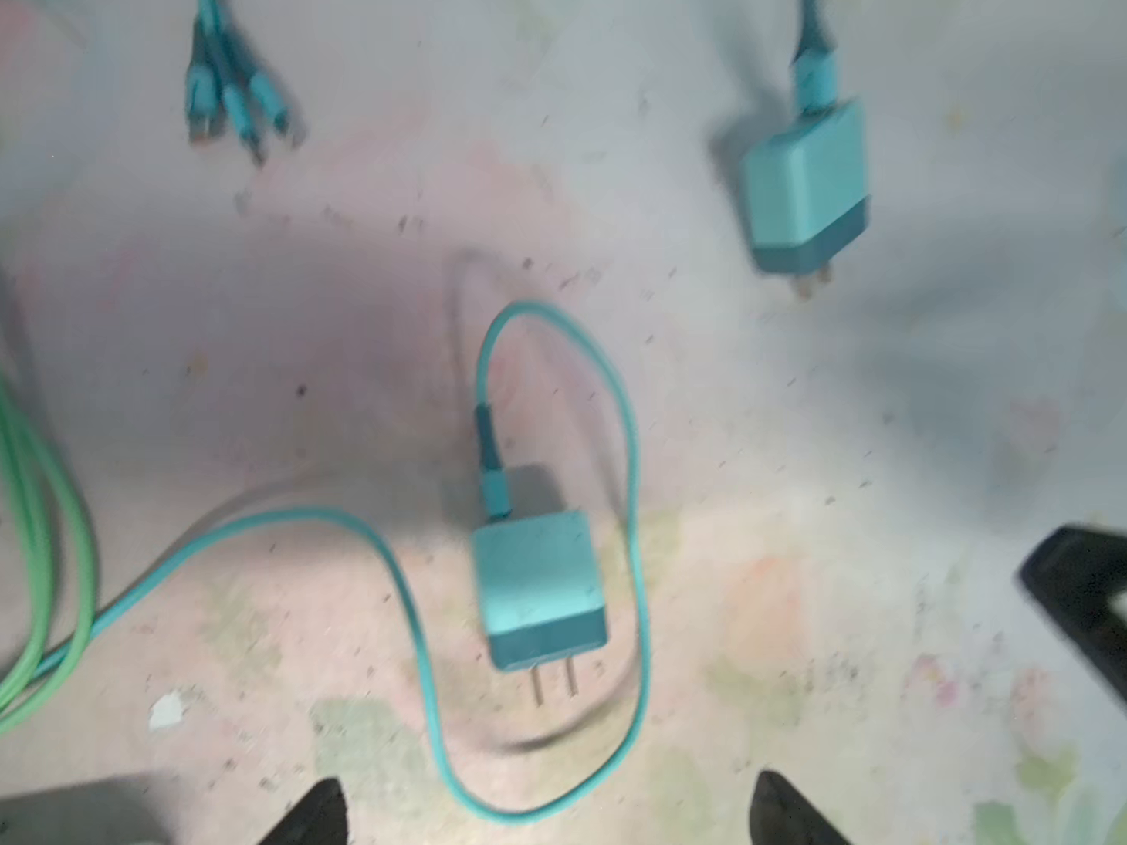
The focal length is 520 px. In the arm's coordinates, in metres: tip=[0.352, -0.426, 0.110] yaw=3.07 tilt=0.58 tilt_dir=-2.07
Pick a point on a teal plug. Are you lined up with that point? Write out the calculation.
Teal plug: pixel (539, 595)
Going straight down, the gripper lands at: (469, 664)
Error right in the image: about 0.018 m
Error up in the image: about 0.026 m
Image right, in the arm's axes = (cos(yaw), sin(yaw)) = (cos(3.07), sin(3.07)) = (-0.997, 0.072)
Image up, in the arm's axes = (-sin(yaw), cos(yaw)) = (-0.072, -0.997)
Move = error right * image right + error up * image up = 0.018 * (-0.997, 0.072) + 0.026 * (-0.072, -0.997) = (-0.020, -0.025) m
Target = tip + move = (0.352, -0.426) + (-0.020, -0.025) = (0.332, -0.451) m
Distance to move = sqrt((-0.020)^2 + (-0.025)^2) = 0.032 m
Lined up (within 0.02 m)? 0.032 >= 0.02, so no
